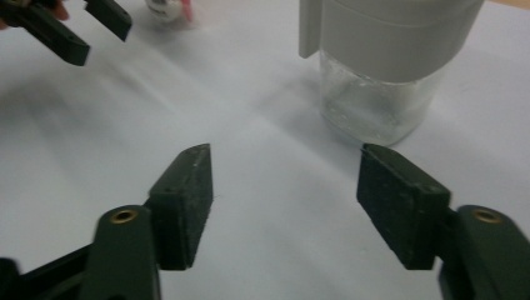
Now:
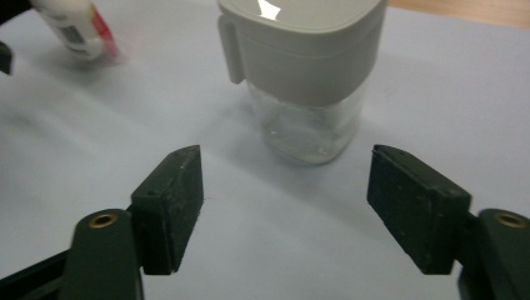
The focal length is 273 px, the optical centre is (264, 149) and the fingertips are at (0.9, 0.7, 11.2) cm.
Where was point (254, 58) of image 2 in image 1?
[337, 23]
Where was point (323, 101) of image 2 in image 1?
[399, 77]
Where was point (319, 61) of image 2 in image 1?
[406, 31]
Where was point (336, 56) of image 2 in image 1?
[427, 28]
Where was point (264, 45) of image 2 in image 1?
[351, 9]
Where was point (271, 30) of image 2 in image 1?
out of view
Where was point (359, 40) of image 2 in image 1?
[456, 13]
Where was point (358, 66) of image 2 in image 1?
[445, 45]
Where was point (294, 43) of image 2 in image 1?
[384, 8]
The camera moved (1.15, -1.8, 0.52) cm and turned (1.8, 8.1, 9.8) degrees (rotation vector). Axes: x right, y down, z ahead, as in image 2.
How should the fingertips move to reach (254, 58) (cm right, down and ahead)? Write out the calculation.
In image 1: (337, 23)
Lens distortion: small
With the camera's turn undone = (337, 23) rotated by (-1.8, -8.1, -9.8) degrees = (276, 29)
Parallax in y = 29 - 58 = -29 px
Pixels from centre = 29 - 149 = -120 px
Depth = (focal length * move down - pixels from centre * move ahead) / parallax = (273 * (-1.8) - (-120) * 0.52) / (-29) = (-491.4 - (-62.4)) / (-29) = -429 / (-29) = 14.8 cm
Right of the camera = (x - centre x) * depth / focal length = (254 - 264) * 14.8 / 273 = -0.5 cm
Down from the camera = (y - centre y) * depth / focal length = (58 - 149) * 14.8 / 273 = -4.9 cm
From the fingertips = (right, down, depth) - fingertips = (-0.5, -4.9, 14.8) - (0.9, 0.7, 11.2) = (-1.4, -5.6, 3.6) cm
Between the fingers? no
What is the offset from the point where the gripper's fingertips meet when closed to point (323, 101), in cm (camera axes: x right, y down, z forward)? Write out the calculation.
In image 1: (399, 77)
Lens distortion: small
With the camera's turn undone = (399, 77) rotated by (-1.8, -8.1, -9.8) degrees = (341, 72)
Parallax in y = 72 - 101 = -29 px
Pixels from centre = 72 - 149 = -77 px
Depth = (focal length * move down - pixels from centre * move ahead) / parallax = (273 * (-1.8) - (-77) * 0.52) / (-29) = (-491.4 - (-40.04)) / (-29) = -451.36 / (-29) = 15.6 cm
Right of the camera = (x - centre x) * depth / focal length = (323 - 264) * 15.6 / 273 = 3.4 cm
Down from the camera = (y - centre y) * depth / focal length = (101 - 149) * 15.6 / 273 = -2.7 cm
From the fingertips = (right, down, depth) - fingertips = (3.4, -2.7, 15.6) - (0.9, 0.7, 11.2) = (2.5, -3.4, 4.4) cm
Between the fingers? no
